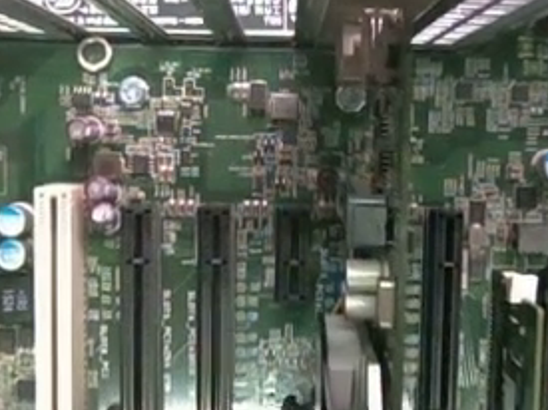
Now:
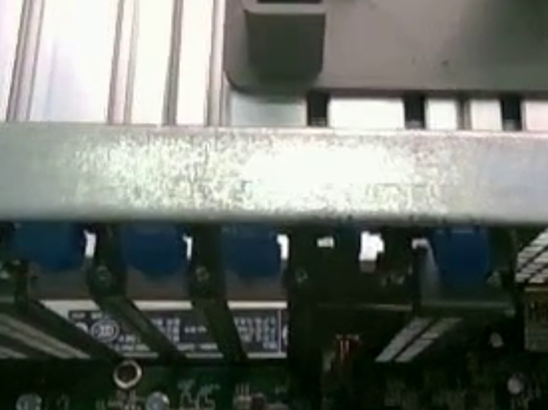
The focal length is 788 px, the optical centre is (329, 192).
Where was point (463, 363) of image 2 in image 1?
[513, 48]
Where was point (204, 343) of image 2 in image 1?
[188, 17]
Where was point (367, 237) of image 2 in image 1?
out of view
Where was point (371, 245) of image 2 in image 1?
out of view
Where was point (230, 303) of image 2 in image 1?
out of view
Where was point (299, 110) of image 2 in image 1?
out of view
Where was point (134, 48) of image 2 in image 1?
out of view
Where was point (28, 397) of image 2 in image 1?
out of view
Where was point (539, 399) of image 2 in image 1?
out of view
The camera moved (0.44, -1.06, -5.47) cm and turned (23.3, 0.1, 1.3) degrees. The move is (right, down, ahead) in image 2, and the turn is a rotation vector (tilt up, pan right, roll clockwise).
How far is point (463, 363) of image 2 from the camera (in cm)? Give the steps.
In image 1: (513, 48)
Lens distortion: small
With the camera's turn undone = (513, 48) rotated by (-23.3, -0.1, -1.3) degrees = (513, 369)
Shift in x = 513 − 463 = 50 px
Pixels from centre = 513 − 329 = 184 px
Depth = (focal length × move right − pixels from centre × move ahead) ÷ shift = (788 × 0.44 − 184 × (-5.47)) ÷ 50 = (346.72 − (-1006.48)) ÷ 50 = 1353.2 ÷ 50 = 27.1 cm
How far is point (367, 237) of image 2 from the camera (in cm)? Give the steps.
In image 1: out of view, so can't triangulate
Depth ≈ 16.5 cm
